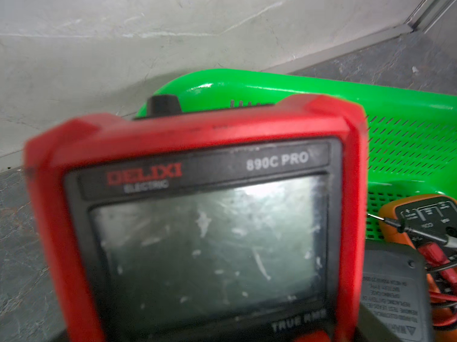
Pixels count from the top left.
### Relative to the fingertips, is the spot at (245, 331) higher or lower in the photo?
Lower

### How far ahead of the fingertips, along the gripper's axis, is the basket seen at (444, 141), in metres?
0.13m

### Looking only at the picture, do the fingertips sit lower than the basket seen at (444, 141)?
Yes

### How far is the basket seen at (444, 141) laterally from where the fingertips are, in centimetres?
Right 21cm

